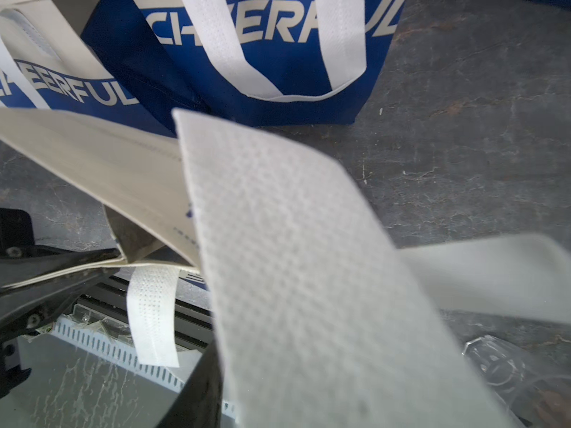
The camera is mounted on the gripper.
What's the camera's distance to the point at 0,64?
around 14.9 centimetres
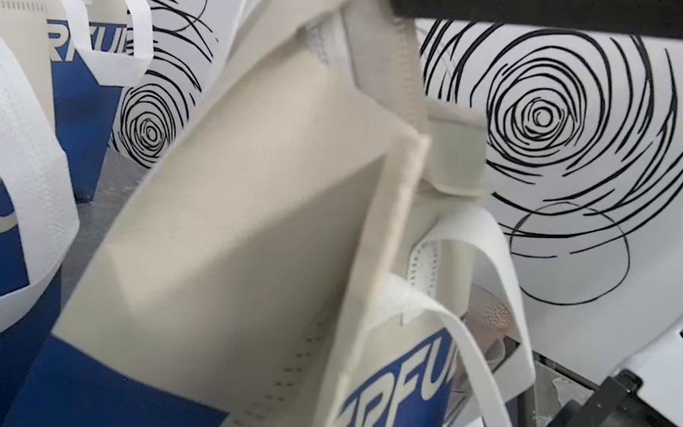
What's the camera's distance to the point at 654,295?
around 59.3 centimetres
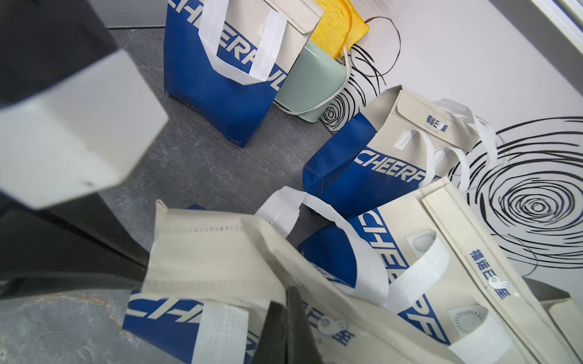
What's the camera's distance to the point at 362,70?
around 53.3 centimetres
